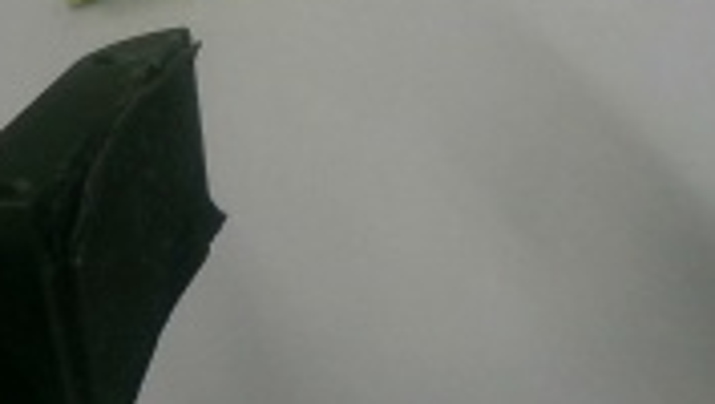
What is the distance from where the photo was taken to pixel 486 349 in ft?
0.463

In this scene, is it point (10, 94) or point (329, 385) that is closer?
point (329, 385)

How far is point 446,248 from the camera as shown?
150mm

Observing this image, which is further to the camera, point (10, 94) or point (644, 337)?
point (10, 94)

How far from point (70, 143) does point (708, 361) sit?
9.6 centimetres

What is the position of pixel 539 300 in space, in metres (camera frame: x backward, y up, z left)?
(-0.141, -0.016, -0.029)

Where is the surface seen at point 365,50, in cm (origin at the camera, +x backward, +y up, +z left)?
(-17.2, 3.0, -0.2)

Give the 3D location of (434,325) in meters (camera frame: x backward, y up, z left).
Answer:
(-0.146, -0.020, -0.013)

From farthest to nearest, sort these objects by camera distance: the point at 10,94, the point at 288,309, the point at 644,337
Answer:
the point at 10,94 > the point at 288,309 > the point at 644,337

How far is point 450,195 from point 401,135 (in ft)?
0.053

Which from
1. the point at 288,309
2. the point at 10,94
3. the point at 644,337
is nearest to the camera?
the point at 644,337

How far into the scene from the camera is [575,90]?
0.499ft

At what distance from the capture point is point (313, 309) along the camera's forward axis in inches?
6.12

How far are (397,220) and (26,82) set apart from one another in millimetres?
98

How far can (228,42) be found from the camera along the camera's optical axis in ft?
0.608

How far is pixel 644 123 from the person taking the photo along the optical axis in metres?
0.145

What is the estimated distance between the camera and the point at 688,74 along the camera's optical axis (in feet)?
0.477

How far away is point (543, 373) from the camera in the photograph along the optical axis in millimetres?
136

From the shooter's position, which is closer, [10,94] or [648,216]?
[648,216]

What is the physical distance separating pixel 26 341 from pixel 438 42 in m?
0.109

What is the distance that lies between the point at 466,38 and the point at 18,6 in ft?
0.372

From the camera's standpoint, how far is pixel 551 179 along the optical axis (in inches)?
5.82
